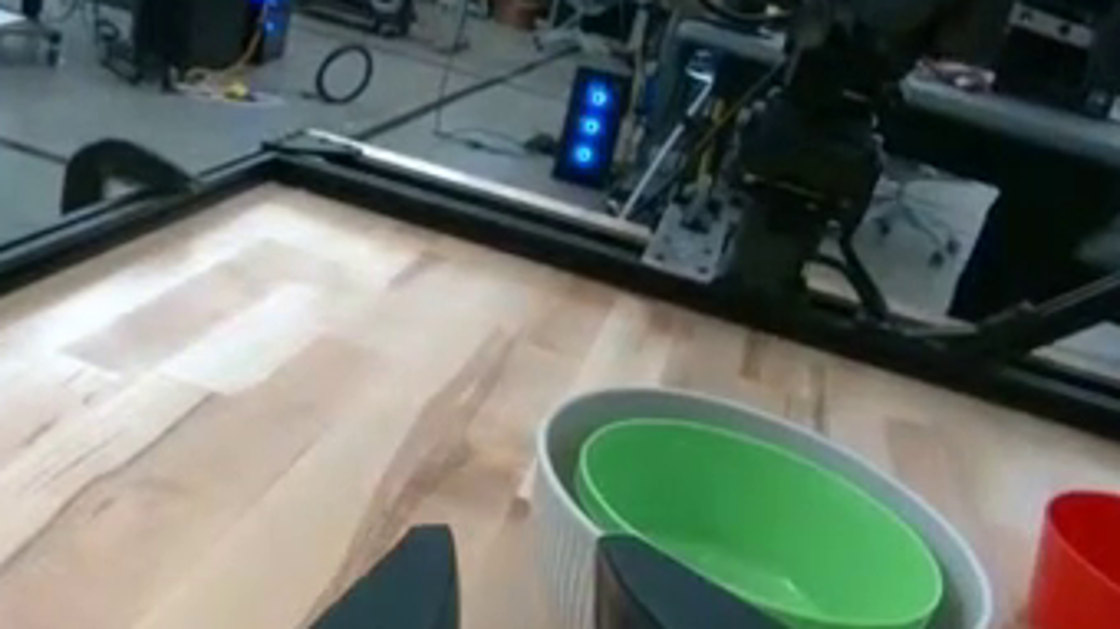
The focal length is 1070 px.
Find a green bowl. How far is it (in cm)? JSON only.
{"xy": [756, 515], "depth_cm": 42.1}
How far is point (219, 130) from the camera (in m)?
3.542
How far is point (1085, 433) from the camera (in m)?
0.736
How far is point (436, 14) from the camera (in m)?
4.421
